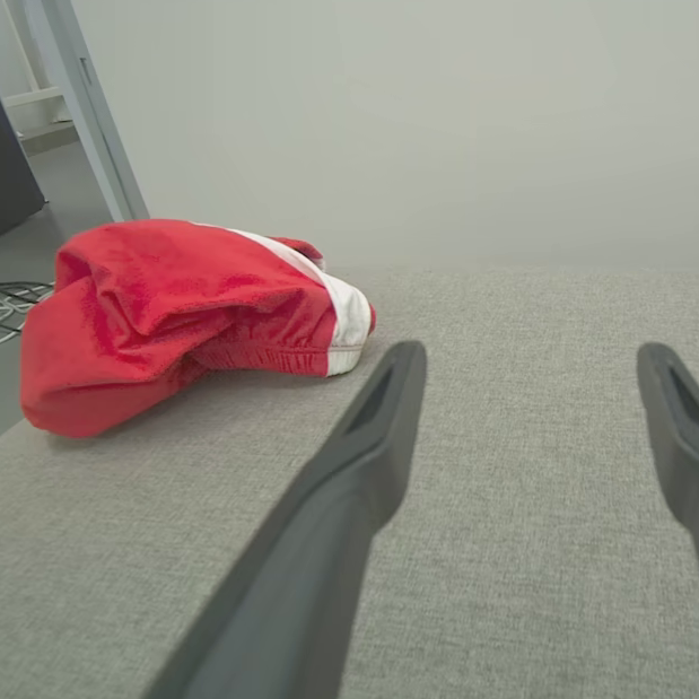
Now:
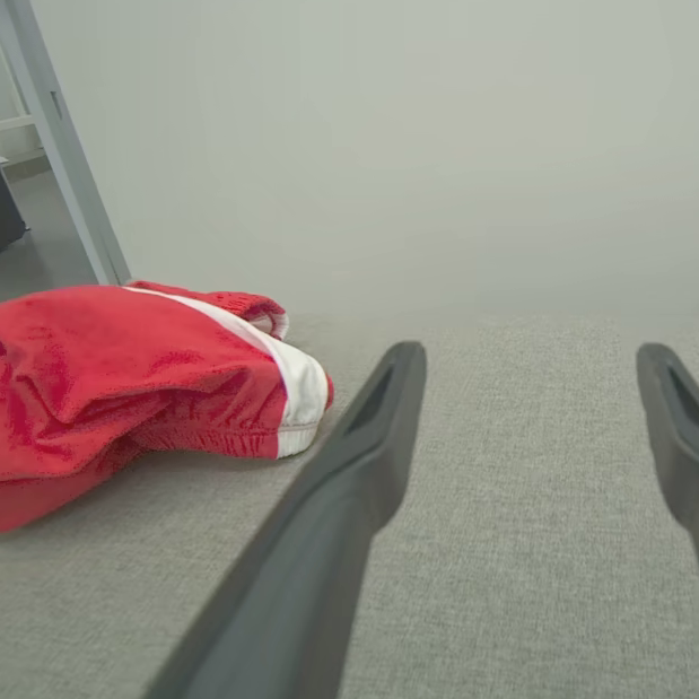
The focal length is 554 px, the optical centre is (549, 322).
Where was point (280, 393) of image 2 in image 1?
[331, 315]
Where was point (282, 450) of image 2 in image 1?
[331, 368]
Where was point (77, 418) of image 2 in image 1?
[155, 331]
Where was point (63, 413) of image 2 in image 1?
[142, 327]
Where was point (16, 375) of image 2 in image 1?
[101, 291]
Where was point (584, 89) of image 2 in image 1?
[598, 53]
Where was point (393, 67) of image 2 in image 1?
[413, 32]
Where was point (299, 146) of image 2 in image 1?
[322, 110]
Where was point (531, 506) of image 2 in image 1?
[556, 412]
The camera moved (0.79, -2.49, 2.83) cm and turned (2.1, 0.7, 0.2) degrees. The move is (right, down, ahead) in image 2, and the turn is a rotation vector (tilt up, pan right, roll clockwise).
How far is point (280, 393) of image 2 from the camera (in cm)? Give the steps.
In image 1: (331, 315)
Lens distortion: small
Corrected for the turn = (331, 315) rotated by (-2.1, -0.7, -0.2) degrees = (323, 336)
Parallax in y = 336 − 393 = -57 px
Pixels from centre = 336 − 322 = 14 px
Depth = (focal length × move down − pixels from centre × move ahead) ÷ parallax = (554 × (-2.49) − 14 × 2.83) ÷ (-57) = (-1379.46 − 39.62) ÷ (-57) = -1419.08 ÷ (-57) = 24.9 cm
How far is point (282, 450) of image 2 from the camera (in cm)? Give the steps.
In image 1: (331, 368)
Lens distortion: small
Corrected for the turn = (331, 368) rotated by (-2.1, -0.7, -0.2) degrees = (323, 390)
Parallax in y = 390 − 450 = -60 px
Pixels from centre = 390 − 322 = 68 px
Depth = (focal length × move down − pixels from centre × move ahead) ÷ parallax = (554 × (-2.49) − 68 × 2.83) ÷ (-60) = (-1379.46 − 192.44) ÷ (-60) = -1571.9 ÷ (-60) = 26.2 cm
